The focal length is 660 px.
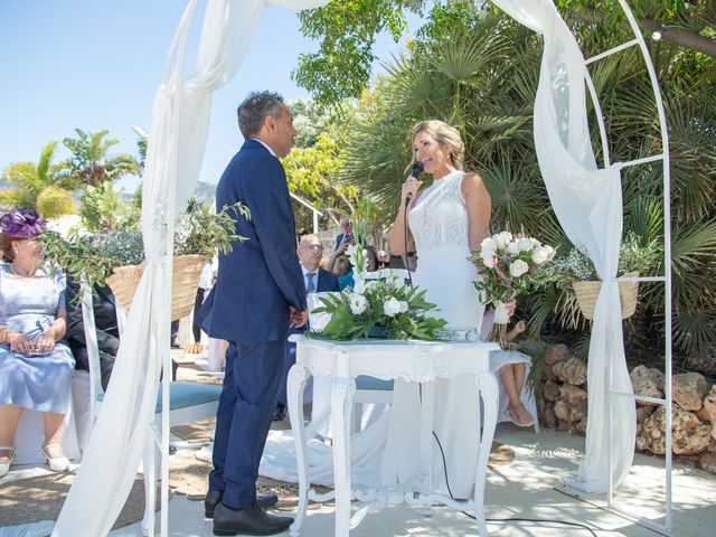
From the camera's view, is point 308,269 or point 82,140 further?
point 82,140

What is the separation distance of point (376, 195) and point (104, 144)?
100ft

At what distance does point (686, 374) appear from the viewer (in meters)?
4.80

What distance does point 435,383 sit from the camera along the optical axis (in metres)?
3.89

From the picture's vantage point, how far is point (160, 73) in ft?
9.35

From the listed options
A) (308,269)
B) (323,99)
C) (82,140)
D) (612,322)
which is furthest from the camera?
(82,140)

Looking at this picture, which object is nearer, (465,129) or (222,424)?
(222,424)

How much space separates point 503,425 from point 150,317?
13.3 feet

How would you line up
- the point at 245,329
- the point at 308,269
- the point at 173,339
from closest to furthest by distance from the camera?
the point at 245,329 < the point at 308,269 < the point at 173,339

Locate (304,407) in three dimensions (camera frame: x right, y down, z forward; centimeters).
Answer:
(-52, 137, 647)

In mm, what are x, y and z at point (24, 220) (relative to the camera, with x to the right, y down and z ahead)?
(-2388, -340, 4695)

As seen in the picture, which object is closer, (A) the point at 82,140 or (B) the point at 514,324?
(B) the point at 514,324

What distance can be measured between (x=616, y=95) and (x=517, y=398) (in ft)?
10.1

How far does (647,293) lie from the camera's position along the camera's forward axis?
5324 mm

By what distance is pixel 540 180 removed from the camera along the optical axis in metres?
6.61

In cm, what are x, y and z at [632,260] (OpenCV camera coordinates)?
(169, -5, 405)

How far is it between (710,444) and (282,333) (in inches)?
126

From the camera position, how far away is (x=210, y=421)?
6316 millimetres

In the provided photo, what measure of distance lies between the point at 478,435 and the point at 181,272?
200 cm

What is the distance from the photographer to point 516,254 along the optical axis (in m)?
3.26

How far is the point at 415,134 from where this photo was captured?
391 cm

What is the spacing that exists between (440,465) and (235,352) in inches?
54.9

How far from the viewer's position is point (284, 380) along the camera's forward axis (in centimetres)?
581
